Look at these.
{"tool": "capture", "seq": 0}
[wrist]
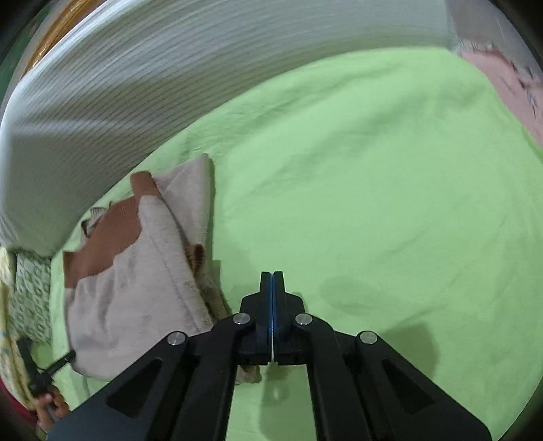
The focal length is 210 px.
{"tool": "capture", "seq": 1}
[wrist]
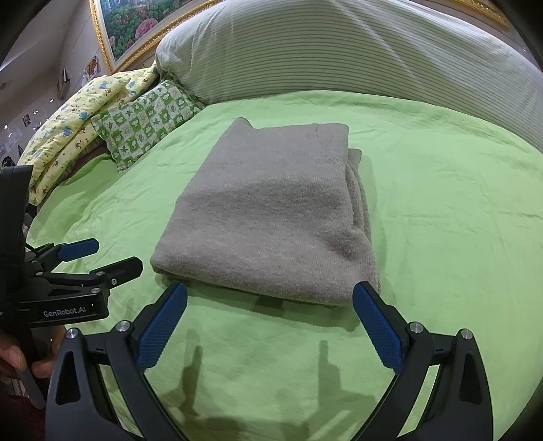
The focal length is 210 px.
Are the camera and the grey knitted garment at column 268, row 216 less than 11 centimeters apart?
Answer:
Nope.
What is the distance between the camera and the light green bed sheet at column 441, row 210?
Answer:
I'd say 19.7 centimeters.
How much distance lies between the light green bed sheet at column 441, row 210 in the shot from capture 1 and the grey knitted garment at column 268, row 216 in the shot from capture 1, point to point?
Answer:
It comes to 21.9 centimeters.
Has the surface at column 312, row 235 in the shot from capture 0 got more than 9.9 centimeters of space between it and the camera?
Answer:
Yep.
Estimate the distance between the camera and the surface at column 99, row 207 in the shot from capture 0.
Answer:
31.4 centimeters.
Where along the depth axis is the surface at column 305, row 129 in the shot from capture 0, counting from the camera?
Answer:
It's about 22.6 centimeters away.
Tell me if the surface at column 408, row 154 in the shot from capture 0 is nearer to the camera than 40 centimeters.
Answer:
Yep.
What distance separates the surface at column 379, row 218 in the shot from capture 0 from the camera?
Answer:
It's 16.9 centimeters away.
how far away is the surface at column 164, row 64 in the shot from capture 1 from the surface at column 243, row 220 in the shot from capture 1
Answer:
Around 72.5 centimeters.
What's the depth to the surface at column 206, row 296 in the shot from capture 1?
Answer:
It's about 20.7 centimeters away.
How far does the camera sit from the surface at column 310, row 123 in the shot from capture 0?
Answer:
I'd estimate 22.6 centimeters.
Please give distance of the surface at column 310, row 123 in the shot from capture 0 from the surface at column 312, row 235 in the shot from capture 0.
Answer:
About 13.6 centimeters.
